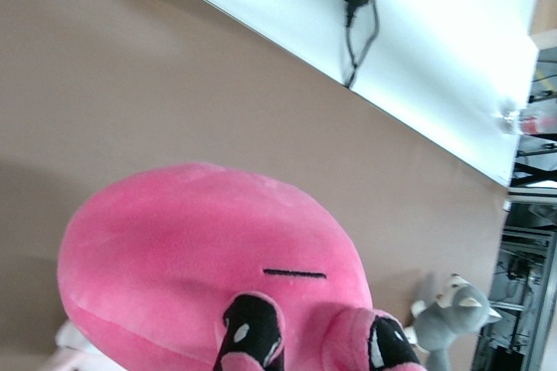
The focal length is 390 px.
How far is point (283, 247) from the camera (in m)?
0.190
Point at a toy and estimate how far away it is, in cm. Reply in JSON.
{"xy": [460, 311], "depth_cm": 84.6}
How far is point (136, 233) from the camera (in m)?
0.190
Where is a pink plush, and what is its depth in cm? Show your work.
Location: (168, 243)
Endpoints: (59, 259), (371, 301)
Size in pixels = √((371 - 59)² + (301 - 259)²) = 315 px
True size ≈ 15.5 cm
Distance from the camera = focal length · true size / size in pixels = 390 · 15.5 / 315 = 19.2 cm
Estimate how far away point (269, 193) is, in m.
0.225
